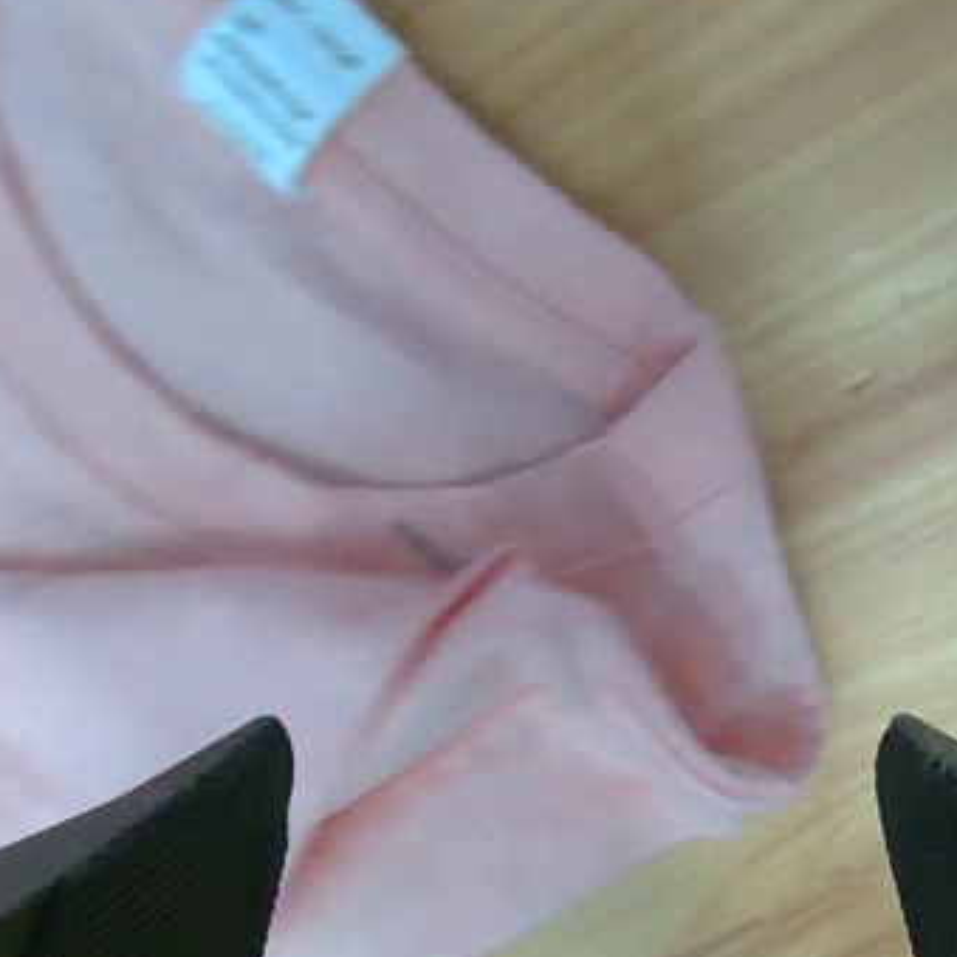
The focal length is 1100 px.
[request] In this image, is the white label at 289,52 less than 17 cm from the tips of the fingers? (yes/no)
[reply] yes
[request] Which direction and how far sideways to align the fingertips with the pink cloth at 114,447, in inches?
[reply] left 3.6 in
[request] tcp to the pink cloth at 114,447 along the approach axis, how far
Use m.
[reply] 0.078 m
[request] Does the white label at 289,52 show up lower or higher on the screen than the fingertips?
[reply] higher
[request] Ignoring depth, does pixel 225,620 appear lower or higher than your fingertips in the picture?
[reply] higher
